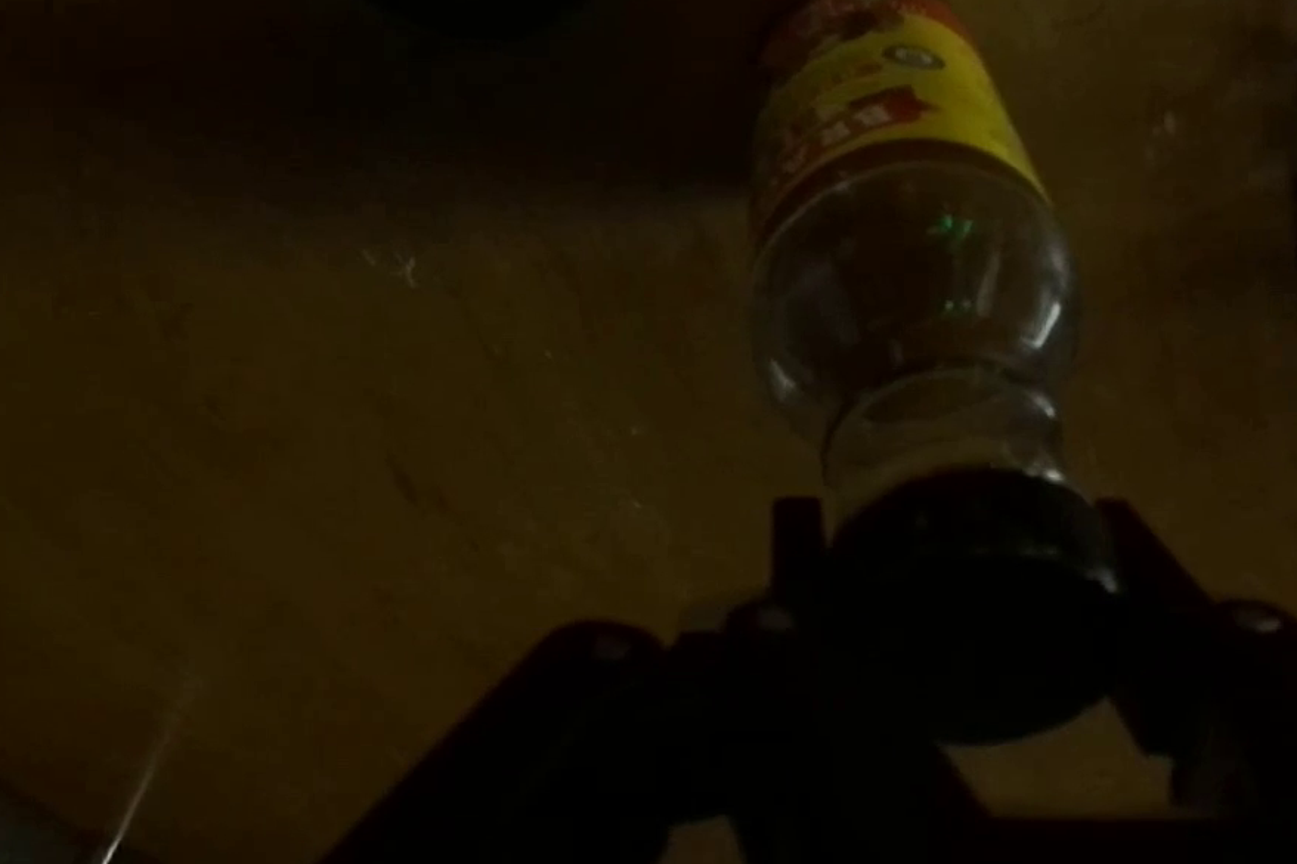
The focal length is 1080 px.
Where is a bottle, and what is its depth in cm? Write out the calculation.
Location: (915, 275)
Edges: (752, 271), (1054, 214)
Span in the image = sqrt((1054 - 752)^2 + (271 - 214)^2) = 307 px
Physical span ≈ 5.4 cm
Distance from the camera = focal length * physical span / span in the image = 1080 * 5.4 / 307 = 19.0 cm
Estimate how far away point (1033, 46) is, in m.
0.28
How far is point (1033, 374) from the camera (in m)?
0.17
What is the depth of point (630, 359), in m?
0.35
